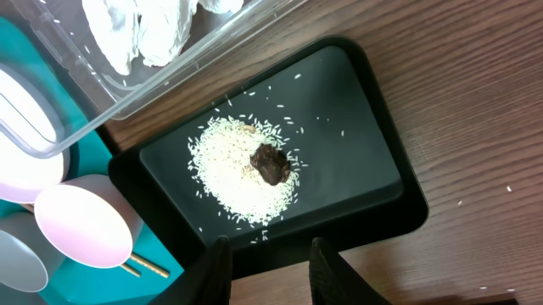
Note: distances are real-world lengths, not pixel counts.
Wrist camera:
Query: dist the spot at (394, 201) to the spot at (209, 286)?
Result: ~25.3 cm
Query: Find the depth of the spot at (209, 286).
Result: ~6.8 cm
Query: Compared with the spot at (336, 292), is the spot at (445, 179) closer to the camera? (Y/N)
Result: N
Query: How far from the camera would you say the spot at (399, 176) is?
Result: ~26.8 cm
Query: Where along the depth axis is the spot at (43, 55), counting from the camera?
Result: ~27.1 cm
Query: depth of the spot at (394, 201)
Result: ~27.6 cm
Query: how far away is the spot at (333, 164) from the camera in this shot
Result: ~27.5 cm
